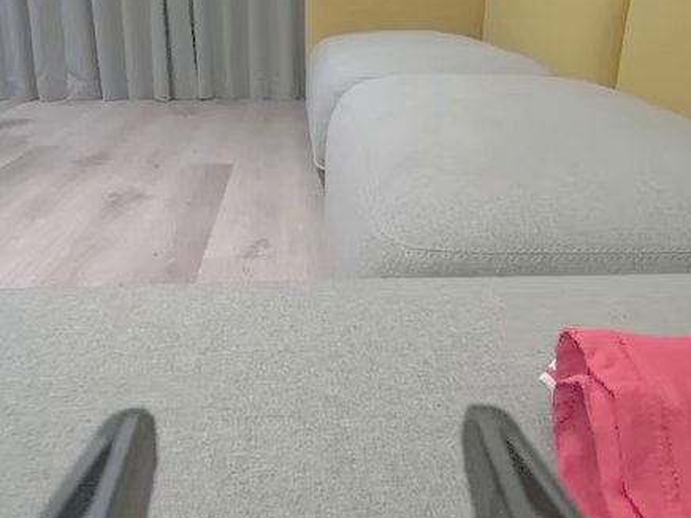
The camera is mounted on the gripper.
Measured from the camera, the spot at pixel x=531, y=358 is 35.7 cm away.
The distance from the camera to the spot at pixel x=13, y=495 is 26.1 cm.
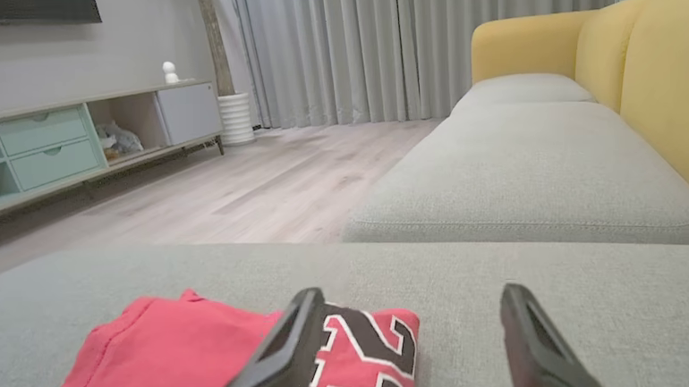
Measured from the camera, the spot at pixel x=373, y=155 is 268.0 cm away.
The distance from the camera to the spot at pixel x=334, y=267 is 42.0 cm.
